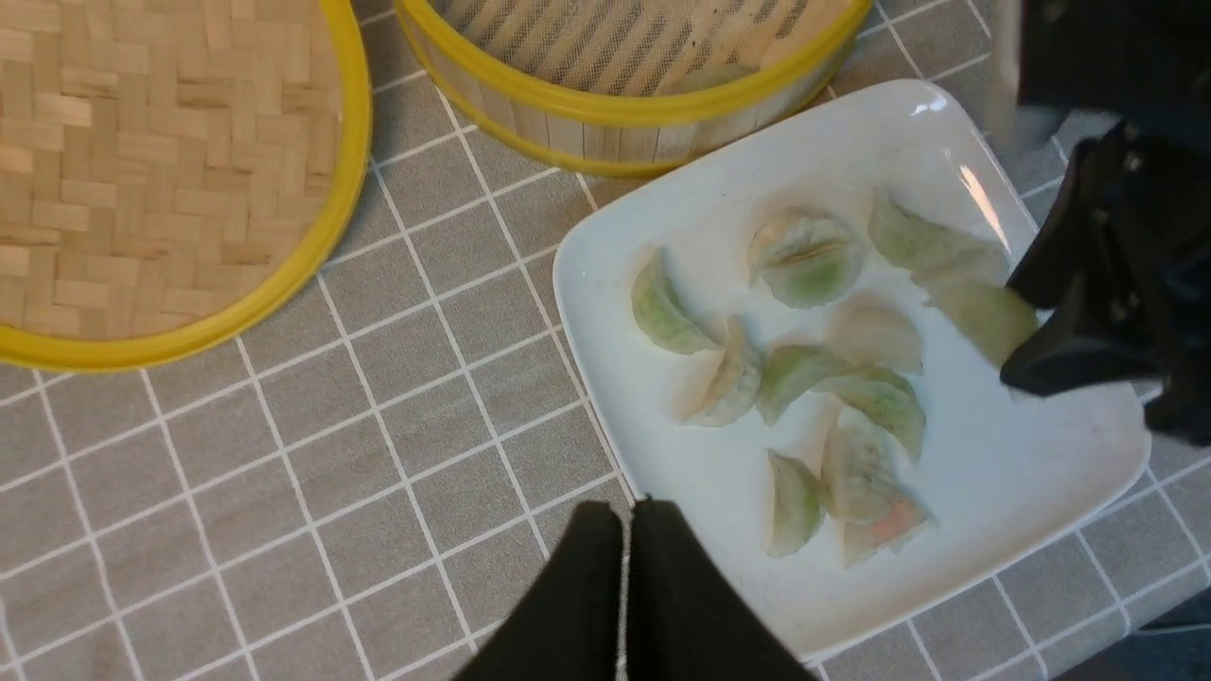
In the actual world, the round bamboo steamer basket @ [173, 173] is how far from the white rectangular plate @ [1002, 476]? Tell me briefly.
It's about 0.43 metres.
